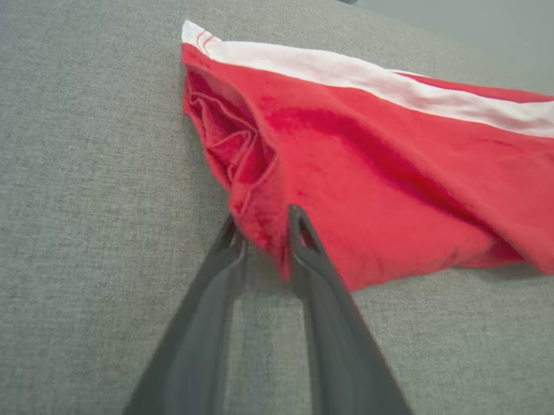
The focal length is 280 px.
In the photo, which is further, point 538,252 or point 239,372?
point 538,252

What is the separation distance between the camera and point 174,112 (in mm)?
149

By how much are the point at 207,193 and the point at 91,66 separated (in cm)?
10.0

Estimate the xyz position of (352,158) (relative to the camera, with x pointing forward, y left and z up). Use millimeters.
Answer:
(169, -45, 29)

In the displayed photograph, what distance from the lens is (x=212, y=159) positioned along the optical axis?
134 millimetres

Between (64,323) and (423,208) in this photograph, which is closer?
(64,323)

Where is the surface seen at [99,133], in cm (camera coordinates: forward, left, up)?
(13.0, 8.6, 3.6)

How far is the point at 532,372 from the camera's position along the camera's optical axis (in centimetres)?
15.4

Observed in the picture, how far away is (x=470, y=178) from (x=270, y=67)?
0.487 ft

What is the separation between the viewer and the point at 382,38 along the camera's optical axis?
25.5cm

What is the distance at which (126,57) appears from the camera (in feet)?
0.510

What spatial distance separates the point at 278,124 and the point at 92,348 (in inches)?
5.35

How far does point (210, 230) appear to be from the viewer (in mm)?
128

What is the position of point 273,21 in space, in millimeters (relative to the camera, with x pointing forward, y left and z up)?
(216, 2, 147)

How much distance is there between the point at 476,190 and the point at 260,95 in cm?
14.8

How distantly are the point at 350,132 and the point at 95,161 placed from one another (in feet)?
0.451

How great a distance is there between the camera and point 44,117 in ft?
0.409

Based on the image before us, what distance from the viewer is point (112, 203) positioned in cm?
11.9

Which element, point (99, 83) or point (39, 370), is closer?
point (39, 370)

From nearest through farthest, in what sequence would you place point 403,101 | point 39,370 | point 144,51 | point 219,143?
point 39,370 → point 219,143 → point 144,51 → point 403,101

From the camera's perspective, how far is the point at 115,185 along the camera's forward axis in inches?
4.82

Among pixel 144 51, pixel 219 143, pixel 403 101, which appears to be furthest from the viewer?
pixel 403 101
